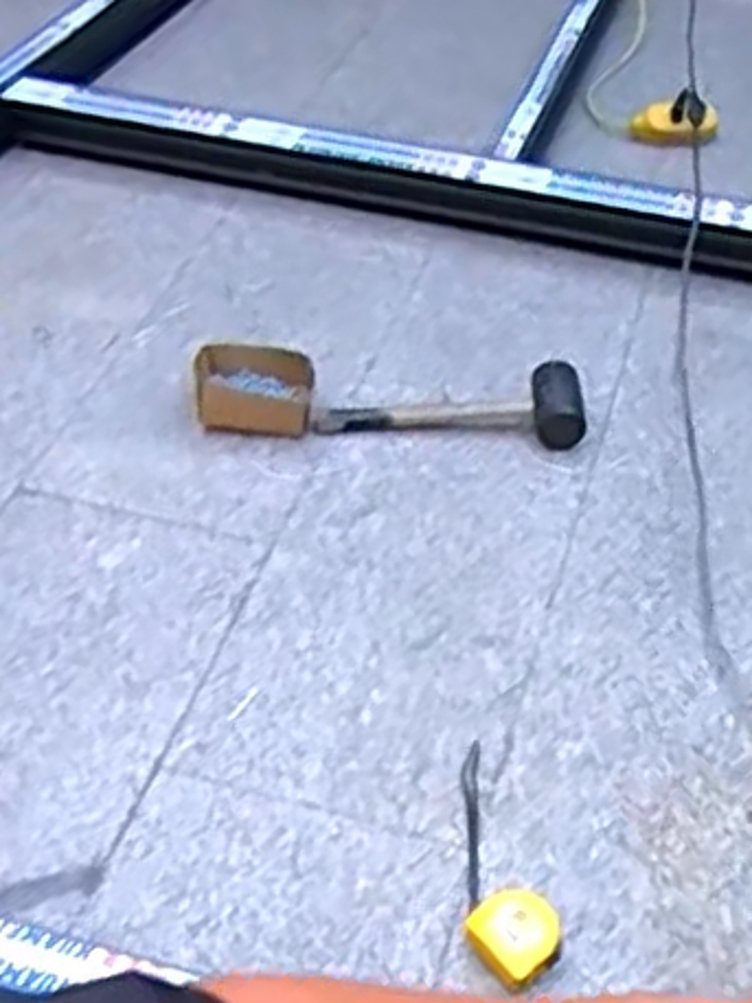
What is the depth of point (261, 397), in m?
1.451
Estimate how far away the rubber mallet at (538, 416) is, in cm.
146.5
